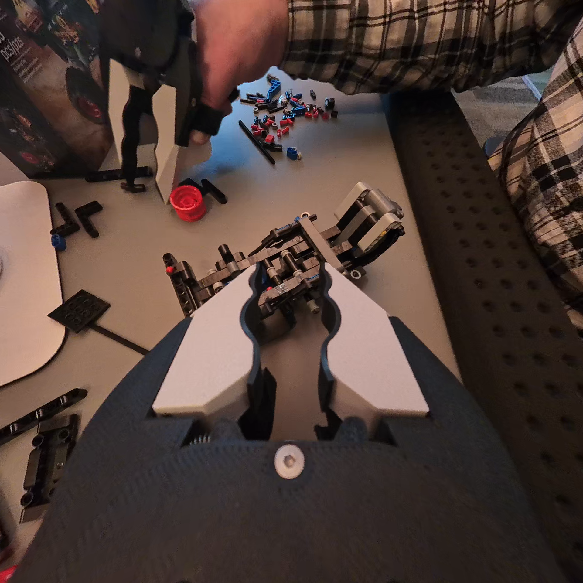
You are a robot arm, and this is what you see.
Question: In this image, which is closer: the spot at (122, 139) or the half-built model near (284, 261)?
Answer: half-built model near (284, 261)

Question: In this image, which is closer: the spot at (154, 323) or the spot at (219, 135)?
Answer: spot at (154, 323)

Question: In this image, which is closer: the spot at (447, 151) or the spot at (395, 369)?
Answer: spot at (395, 369)

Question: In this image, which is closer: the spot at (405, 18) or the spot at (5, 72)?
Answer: spot at (5, 72)

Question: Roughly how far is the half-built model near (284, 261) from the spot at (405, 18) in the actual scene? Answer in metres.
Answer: 0.279

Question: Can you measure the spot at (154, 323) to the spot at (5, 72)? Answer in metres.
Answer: 0.228

